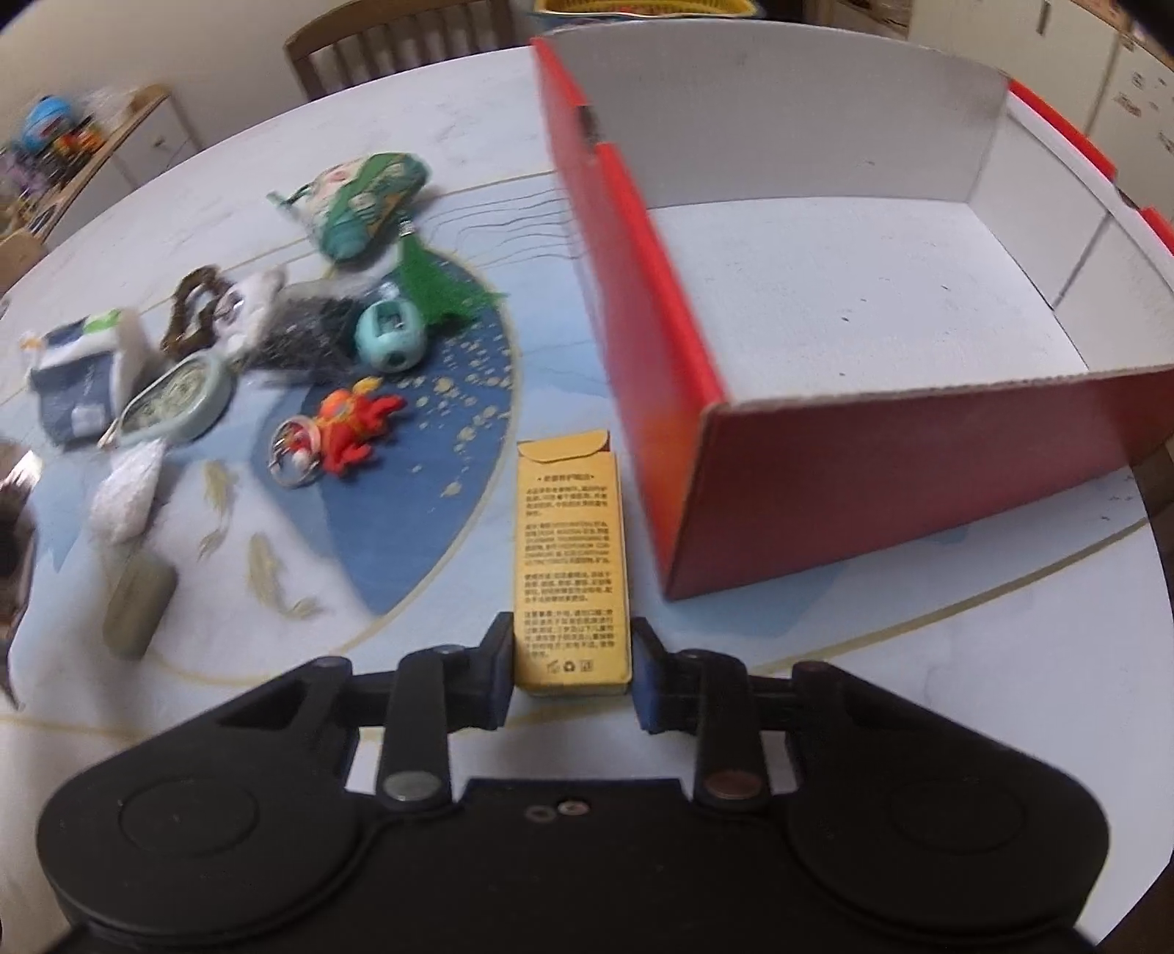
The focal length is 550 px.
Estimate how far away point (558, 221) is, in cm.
25.1
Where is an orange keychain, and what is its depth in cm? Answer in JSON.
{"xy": [345, 426], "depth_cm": 19.0}
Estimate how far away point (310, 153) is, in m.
0.338
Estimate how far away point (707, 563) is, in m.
0.138
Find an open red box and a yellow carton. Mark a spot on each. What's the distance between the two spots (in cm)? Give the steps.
Open red box: at (844, 294), depth ≈ 21.2 cm
Yellow carton: at (571, 566), depth ≈ 13.0 cm
Gap across the image ≈ 16.5 cm
Depth gap = 21.2 - 13.0 = 8.2 cm
Distance = √(gap across the image² + depth gap²) = √(16.5² + 8.2²) = 18.4 cm
